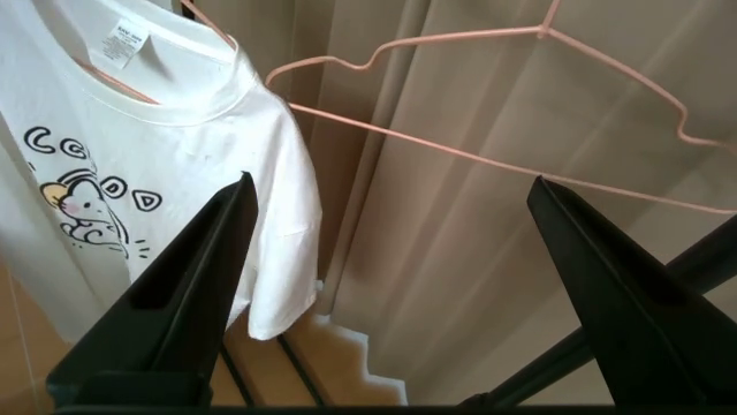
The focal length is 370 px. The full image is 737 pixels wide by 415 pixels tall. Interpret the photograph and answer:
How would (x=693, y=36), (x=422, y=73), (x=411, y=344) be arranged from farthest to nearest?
(x=411, y=344), (x=422, y=73), (x=693, y=36)

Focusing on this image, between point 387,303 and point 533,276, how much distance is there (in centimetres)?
47.9

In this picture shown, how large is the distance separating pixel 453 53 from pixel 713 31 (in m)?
0.305

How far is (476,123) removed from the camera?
1.967 feet

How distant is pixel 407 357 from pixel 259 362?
44.6cm

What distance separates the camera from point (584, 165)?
0.505 metres

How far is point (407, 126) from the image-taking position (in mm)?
687

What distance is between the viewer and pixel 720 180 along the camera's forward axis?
0.399 m

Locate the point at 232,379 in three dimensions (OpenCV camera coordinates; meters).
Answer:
(-0.396, 0.497, 1.072)

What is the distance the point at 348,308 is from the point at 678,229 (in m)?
0.906

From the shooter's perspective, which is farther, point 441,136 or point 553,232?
point 441,136

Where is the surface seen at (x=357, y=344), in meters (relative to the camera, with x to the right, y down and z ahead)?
(-0.034, 0.449, 1.234)

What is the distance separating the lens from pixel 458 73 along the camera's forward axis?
0.586 metres

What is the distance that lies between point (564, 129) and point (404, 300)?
54.1 centimetres

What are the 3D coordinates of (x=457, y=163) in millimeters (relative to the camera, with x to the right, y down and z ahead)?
(156, -80, 645)

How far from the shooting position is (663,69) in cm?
39.7

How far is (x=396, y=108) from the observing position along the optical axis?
0.675 meters

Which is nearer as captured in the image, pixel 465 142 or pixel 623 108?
pixel 623 108

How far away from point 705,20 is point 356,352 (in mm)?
1139

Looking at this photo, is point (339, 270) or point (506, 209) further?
point (339, 270)

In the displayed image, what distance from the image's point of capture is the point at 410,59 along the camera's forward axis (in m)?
0.628

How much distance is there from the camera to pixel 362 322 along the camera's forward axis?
1202 mm

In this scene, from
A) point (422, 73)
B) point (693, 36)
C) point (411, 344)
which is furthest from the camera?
point (411, 344)
